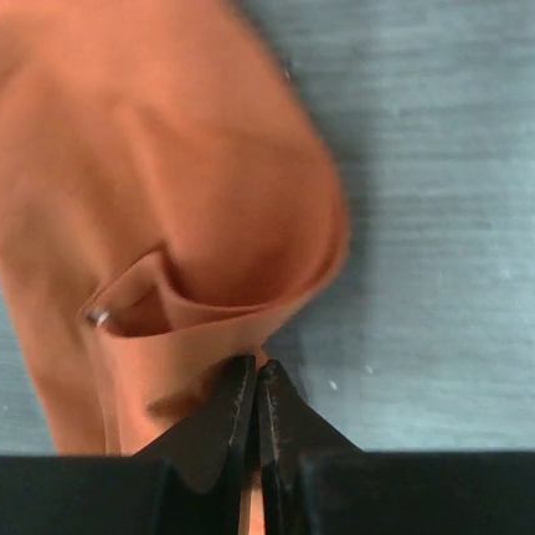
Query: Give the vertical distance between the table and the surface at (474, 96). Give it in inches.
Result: Approx. 0.0 in
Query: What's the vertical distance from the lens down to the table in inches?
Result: Approx. 5.2 in
